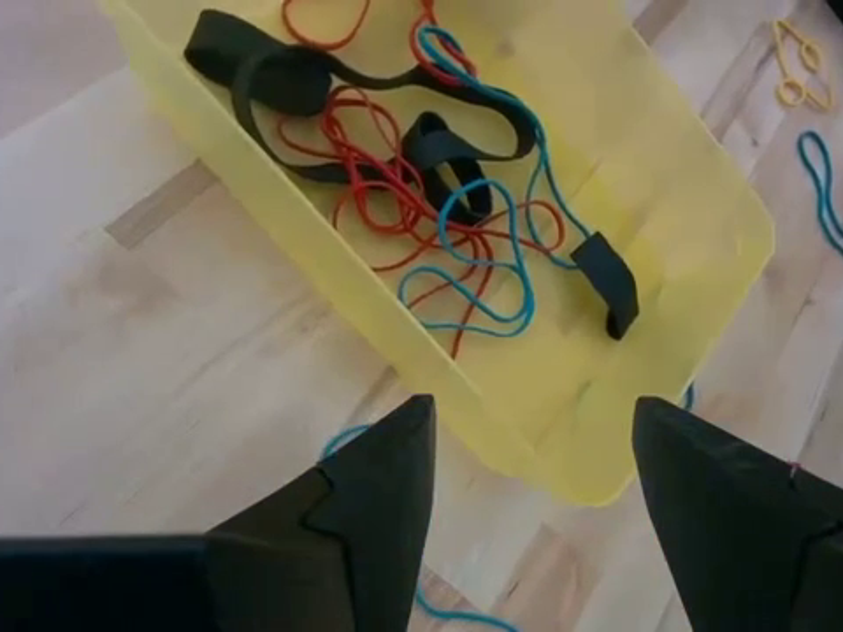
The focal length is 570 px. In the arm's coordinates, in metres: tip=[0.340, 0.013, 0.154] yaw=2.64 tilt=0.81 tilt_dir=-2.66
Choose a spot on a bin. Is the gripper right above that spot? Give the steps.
Bin: at (666, 202)
Where the gripper would land: (333, 459)
Offset right in the image ≈ 0.170 m
Offset up in the image ≈ 0.144 m
Image right, in the arm's axes = (cos(yaw), sin(yaw)) = (cos(2.64), sin(2.64)) = (-0.877, 0.481)
Image up, in the arm's axes = (-sin(yaw), cos(yaw)) = (-0.481, -0.877)
Move = offset right × image right + offset up × image up = 0.170 × (-0.877, 0.481) + 0.144 × (-0.481, -0.877) = (-0.218, -0.045) m
New position = tip + move = (0.340, 0.013) + (-0.218, -0.045) = (0.122, -0.032) m
Distance to move = √((-0.218)² + (-0.045)²) = 0.223 m
Lined up (within 0.02 m)? 0.223 ≥ 0.02, so no
